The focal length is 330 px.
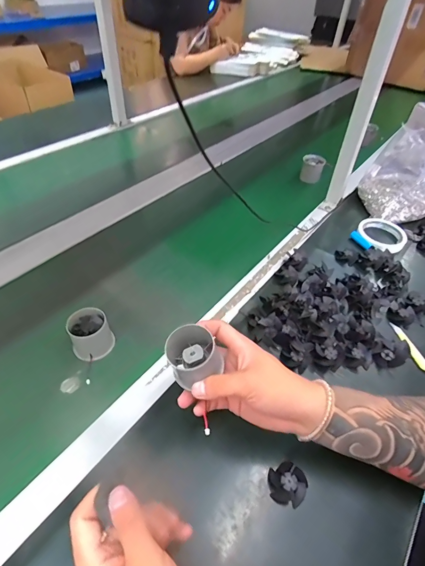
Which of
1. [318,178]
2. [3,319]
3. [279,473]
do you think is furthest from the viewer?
[318,178]

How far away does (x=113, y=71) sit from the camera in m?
0.949

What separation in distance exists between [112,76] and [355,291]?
914 millimetres

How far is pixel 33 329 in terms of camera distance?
1.933 feet

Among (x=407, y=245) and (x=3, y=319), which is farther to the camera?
(x=407, y=245)

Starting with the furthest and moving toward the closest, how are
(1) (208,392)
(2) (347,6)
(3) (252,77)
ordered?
(2) (347,6), (3) (252,77), (1) (208,392)

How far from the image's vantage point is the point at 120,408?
41.9cm

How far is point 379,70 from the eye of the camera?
570 mm

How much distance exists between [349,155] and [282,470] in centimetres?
59.8

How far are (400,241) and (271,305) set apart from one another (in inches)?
14.25

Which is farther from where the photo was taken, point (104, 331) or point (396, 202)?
point (396, 202)

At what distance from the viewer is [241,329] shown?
0.488 m

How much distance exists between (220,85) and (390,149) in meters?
1.173

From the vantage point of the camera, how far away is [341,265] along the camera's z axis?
2.016 ft

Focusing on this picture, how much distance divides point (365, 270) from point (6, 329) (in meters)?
0.652

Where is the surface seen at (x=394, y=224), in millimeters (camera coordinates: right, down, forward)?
(378, -122, 677)

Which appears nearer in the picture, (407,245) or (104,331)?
(104,331)

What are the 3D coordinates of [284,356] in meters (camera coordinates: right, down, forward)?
(0.101, 0.103, 0.458)

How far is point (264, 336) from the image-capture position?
1.574ft

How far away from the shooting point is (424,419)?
1.087 feet

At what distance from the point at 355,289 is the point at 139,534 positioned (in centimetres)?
45.2

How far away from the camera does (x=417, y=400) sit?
1.154ft

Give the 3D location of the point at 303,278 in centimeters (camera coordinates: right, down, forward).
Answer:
(16.2, -0.7, 57.9)
